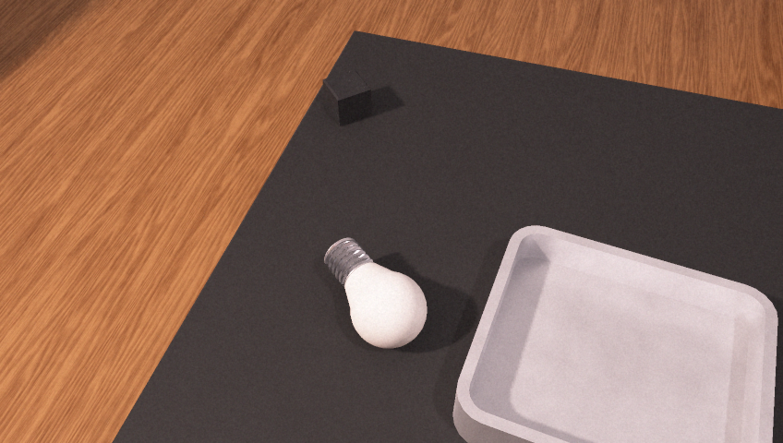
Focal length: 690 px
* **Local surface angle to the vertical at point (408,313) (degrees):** 42
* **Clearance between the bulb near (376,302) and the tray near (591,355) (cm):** 3
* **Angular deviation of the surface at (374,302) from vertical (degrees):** 61
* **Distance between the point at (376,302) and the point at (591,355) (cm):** 14
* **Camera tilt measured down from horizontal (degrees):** 50
